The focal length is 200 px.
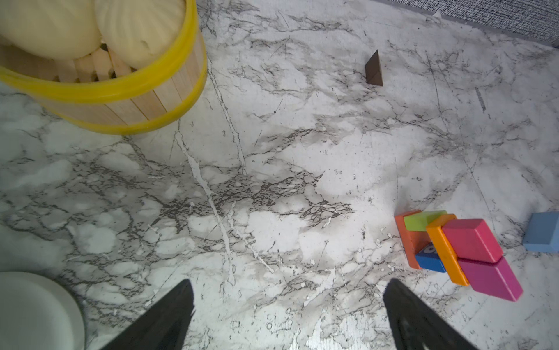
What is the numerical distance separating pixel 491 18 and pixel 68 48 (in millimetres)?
679

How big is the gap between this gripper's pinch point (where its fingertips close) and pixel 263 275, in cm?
11.5

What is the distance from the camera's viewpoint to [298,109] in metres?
0.247

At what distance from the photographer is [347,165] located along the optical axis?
0.247 metres

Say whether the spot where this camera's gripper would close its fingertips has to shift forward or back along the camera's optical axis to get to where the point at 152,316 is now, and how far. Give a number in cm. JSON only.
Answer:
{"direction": "back", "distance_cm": 2.5}

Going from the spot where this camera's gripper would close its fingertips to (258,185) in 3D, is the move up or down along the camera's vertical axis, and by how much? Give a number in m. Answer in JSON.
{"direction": "up", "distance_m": 0.045}

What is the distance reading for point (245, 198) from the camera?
0.210m

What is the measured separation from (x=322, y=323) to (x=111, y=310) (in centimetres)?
19.4

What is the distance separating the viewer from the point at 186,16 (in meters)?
0.164

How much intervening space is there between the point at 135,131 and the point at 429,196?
1.181 ft

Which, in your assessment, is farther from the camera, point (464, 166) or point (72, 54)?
point (464, 166)

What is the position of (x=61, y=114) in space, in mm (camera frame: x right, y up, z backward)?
(-194, 53, -167)

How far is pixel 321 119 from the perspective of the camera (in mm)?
252

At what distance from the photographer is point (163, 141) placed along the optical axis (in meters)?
0.202

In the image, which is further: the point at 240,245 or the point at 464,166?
the point at 464,166

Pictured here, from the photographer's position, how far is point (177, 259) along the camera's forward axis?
0.605 feet

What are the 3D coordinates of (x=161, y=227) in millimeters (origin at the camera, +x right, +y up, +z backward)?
(-121, -43, -186)

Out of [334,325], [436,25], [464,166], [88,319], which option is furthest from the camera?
[436,25]

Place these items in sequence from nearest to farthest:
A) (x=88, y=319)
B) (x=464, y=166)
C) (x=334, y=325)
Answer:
1. (x=88, y=319)
2. (x=334, y=325)
3. (x=464, y=166)

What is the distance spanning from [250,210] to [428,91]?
0.322 metres

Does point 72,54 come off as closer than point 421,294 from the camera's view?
Yes

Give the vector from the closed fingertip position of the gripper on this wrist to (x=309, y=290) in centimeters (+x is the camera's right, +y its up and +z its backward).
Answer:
(2.3, -5.8, -11.3)

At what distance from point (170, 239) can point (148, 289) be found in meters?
0.042

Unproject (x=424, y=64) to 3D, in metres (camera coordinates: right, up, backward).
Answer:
(0.223, 0.175, -0.318)

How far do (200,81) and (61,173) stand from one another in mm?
149

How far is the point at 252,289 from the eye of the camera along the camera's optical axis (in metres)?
0.194

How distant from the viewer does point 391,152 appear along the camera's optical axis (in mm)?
267
